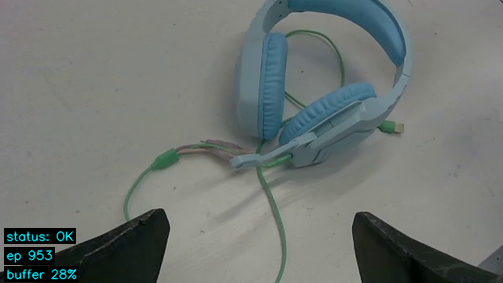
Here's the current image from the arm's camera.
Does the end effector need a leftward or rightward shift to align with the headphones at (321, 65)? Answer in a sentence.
The headphones at (321, 65) is positioned to the gripper's right.
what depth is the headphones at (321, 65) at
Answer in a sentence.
The camera is separated from the headphones at (321, 65) by 18.3 inches.
